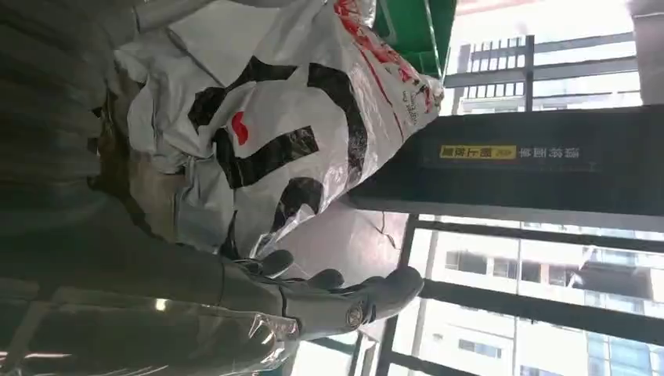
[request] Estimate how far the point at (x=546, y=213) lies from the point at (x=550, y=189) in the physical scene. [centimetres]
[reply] ~2.7 cm.
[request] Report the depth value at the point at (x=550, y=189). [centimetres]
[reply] ~37.3 cm.
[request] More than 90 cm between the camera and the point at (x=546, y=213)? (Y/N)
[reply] N.
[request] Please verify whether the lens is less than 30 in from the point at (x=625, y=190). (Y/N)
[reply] Y.
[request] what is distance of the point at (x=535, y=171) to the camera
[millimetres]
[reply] ~387 mm.
